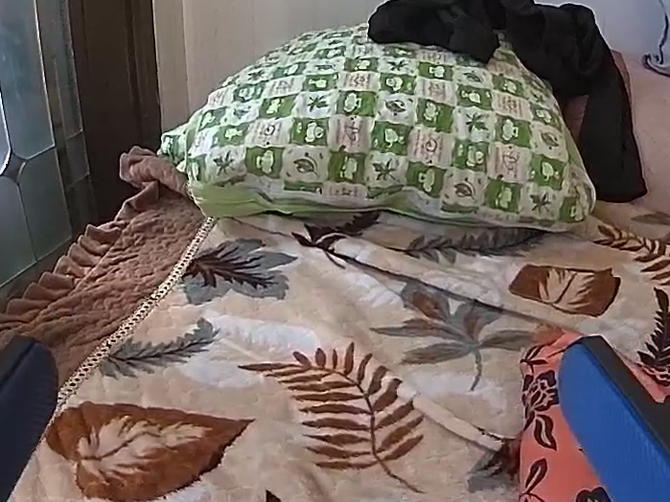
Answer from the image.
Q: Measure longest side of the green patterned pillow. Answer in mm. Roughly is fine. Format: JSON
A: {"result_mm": 475}
